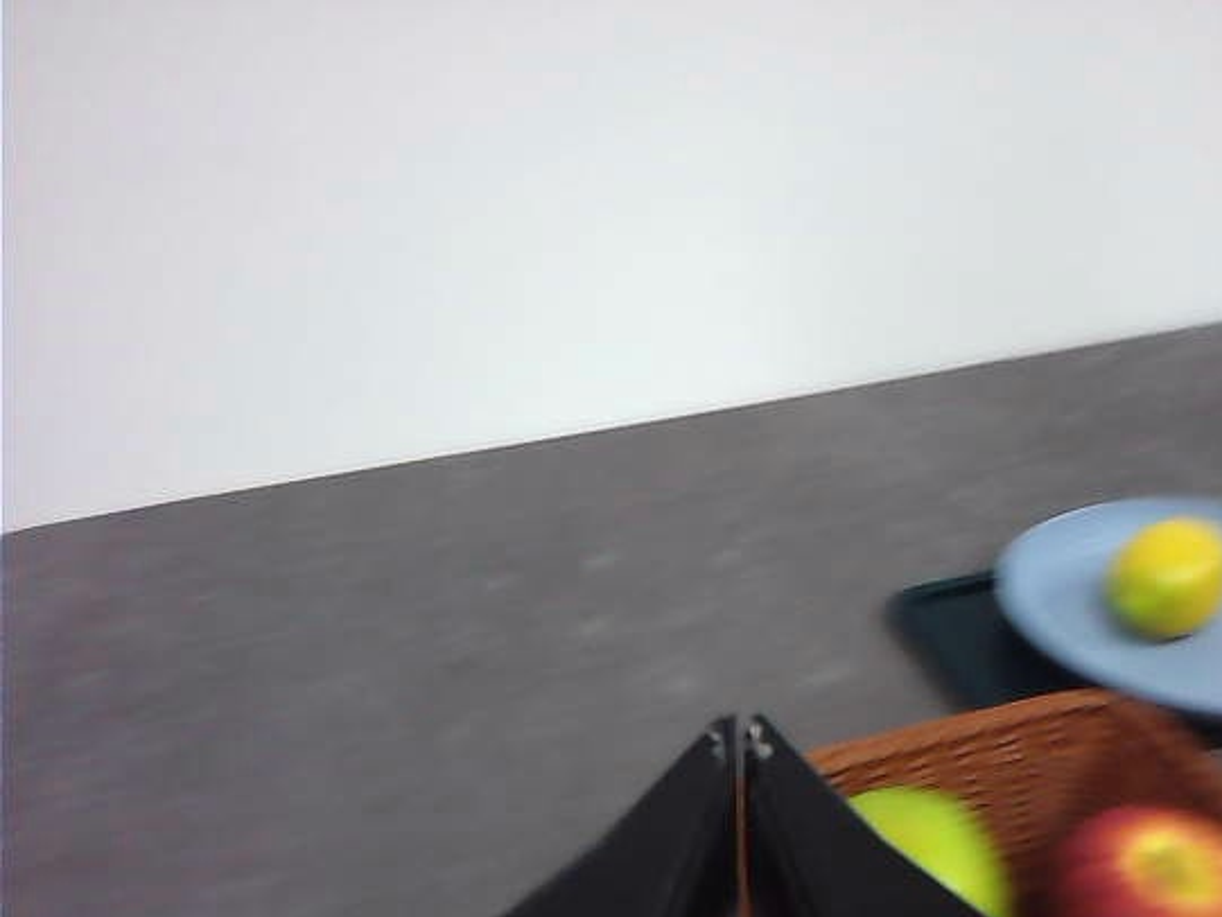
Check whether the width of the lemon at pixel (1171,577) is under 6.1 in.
yes
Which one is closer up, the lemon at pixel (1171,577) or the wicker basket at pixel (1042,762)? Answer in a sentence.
Depth-wise, of the lemon at pixel (1171,577) and the wicker basket at pixel (1042,762), the nearer is the wicker basket.
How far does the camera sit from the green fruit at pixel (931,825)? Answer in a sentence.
In this image, the depth of the green fruit at pixel (931,825) is roughly 36.2 cm.
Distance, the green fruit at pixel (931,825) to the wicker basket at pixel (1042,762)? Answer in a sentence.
The green fruit at pixel (931,825) and the wicker basket at pixel (1042,762) sit about 9.5 cm from each other.
